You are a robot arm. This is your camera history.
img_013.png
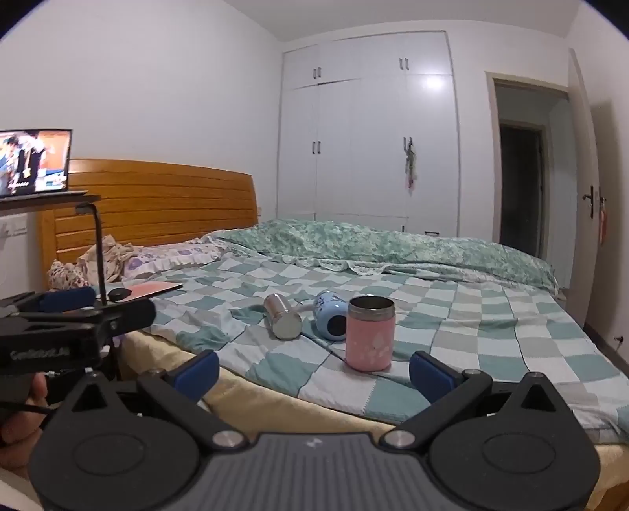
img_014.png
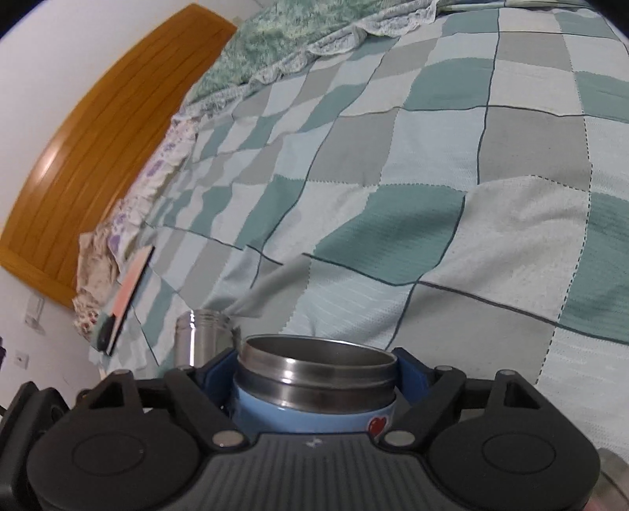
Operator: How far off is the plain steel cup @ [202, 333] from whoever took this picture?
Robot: ~0.25 m
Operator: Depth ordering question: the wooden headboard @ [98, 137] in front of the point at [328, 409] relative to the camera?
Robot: nope
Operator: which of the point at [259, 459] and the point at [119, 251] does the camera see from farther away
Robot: the point at [119, 251]
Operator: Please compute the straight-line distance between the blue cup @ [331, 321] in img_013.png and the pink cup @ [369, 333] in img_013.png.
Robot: ~0.14 m
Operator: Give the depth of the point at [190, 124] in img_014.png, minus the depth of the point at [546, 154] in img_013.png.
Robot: -1.56 m
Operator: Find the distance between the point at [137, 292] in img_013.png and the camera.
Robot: ~0.84 m
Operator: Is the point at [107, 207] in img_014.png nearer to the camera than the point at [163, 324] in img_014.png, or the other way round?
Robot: the point at [163, 324] in img_014.png
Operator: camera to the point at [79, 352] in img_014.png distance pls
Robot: ~0.97 m
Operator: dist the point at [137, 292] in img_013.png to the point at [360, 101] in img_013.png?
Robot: ~2.45 m
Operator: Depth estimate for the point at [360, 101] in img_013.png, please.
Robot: ~2.29 m
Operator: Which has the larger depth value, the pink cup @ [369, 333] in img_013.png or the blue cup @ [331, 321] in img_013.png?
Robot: the blue cup
